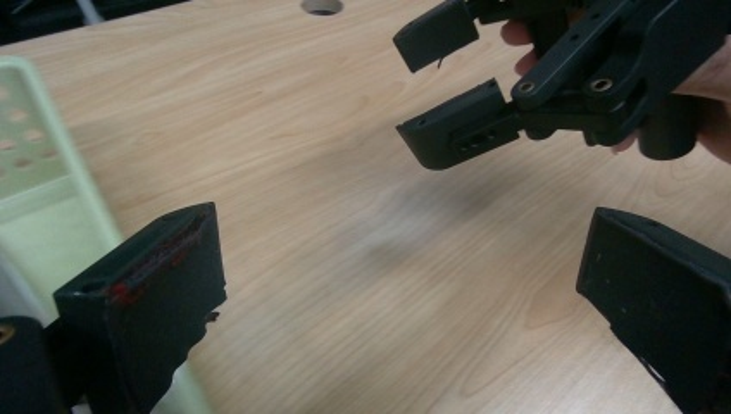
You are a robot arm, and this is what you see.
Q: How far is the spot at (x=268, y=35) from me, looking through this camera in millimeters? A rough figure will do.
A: Around 392 millimeters.
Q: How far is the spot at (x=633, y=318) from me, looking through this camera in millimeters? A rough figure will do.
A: Around 74 millimeters.
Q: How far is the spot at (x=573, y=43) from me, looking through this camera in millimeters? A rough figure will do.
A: Around 122 millimeters.
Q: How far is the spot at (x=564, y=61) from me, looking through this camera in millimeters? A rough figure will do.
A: Around 118 millimeters.
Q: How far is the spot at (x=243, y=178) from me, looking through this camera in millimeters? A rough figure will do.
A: Around 273 millimeters.
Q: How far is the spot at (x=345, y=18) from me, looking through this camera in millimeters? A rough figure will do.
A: Around 425 millimeters.
